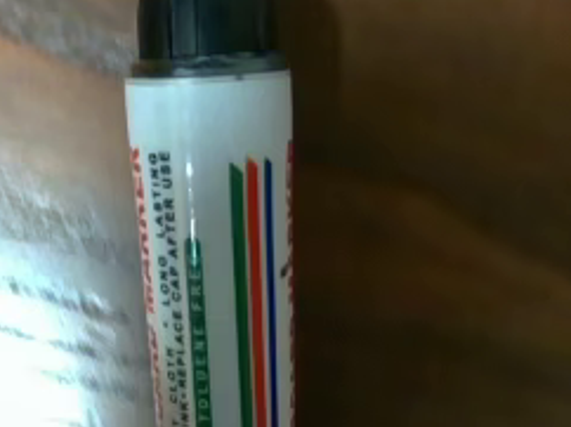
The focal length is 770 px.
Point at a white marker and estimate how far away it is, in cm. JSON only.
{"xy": [208, 86], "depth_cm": 6.6}
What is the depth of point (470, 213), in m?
0.09
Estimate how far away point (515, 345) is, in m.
0.09
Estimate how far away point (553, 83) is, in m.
0.08
